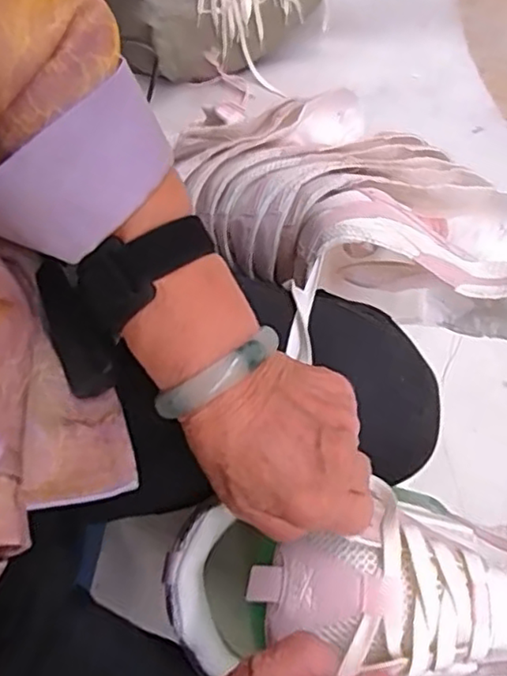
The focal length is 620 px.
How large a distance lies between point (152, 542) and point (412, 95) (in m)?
0.728

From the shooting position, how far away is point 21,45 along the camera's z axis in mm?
247

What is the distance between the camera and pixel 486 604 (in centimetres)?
33.7

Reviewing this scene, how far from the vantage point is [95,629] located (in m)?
0.388

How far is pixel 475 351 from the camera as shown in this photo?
759 millimetres

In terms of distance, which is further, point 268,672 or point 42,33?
point 268,672

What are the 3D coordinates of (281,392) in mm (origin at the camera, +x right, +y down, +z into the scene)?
(15, 22, 316)

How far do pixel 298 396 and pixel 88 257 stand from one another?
0.120 meters

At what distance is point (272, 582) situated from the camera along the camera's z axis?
1.195 ft

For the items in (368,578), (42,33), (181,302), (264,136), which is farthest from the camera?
(264,136)

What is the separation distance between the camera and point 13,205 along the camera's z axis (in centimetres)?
28.3

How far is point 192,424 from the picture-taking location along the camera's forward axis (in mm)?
306

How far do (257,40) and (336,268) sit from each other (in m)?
0.525

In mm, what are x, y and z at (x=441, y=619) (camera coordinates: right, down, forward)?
(93, 128, 335)

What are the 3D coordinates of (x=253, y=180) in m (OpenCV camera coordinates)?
(0.001, -0.143, 0.543)

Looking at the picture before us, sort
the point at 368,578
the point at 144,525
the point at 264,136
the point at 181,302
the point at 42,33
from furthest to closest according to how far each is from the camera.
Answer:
1. the point at 144,525
2. the point at 264,136
3. the point at 368,578
4. the point at 181,302
5. the point at 42,33

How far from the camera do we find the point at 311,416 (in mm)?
314

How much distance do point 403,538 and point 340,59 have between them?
84.4 centimetres

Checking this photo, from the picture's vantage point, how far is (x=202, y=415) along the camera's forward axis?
0.302 metres

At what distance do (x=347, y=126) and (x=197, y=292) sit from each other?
39.9 cm

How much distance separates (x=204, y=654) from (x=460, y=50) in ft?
3.063

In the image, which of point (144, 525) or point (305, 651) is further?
point (144, 525)
